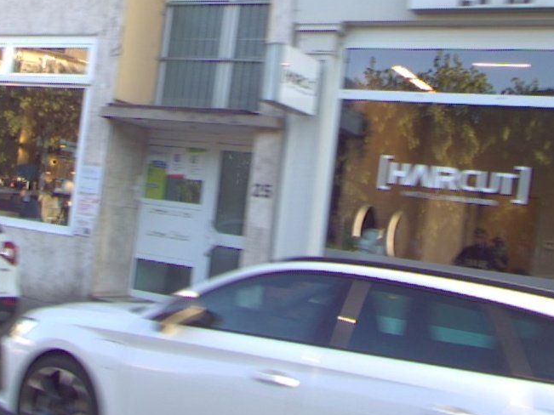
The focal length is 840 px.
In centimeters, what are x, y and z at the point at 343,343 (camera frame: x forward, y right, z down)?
(424, 32, 66)

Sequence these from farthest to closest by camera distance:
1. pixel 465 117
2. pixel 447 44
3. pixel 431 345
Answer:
pixel 465 117
pixel 447 44
pixel 431 345

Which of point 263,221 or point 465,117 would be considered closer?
point 263,221

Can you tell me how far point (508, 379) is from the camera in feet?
12.8

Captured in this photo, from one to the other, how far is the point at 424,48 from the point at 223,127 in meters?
2.55

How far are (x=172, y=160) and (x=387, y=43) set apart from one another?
345cm

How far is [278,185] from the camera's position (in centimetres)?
974

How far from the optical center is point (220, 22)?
1110cm

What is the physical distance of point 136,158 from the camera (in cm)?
1131

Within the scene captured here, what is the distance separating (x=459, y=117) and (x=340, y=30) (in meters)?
5.17

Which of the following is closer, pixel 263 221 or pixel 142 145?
pixel 263 221

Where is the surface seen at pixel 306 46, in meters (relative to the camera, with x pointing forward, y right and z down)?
(9.64, 0.32, -1.76)

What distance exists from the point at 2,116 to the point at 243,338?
15576 mm

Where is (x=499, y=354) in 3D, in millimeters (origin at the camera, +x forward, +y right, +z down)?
(3923, 995, 642)

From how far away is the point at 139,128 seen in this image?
37.2ft

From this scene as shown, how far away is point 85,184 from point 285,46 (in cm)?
324

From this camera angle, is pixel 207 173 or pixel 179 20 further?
pixel 179 20

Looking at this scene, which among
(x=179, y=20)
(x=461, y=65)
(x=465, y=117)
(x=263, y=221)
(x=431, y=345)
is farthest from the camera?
(x=465, y=117)

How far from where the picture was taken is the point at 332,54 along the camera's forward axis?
9505 mm

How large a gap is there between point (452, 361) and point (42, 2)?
29.9 feet

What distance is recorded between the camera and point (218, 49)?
1110 centimetres

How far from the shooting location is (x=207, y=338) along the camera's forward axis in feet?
14.9

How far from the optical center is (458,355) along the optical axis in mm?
3896
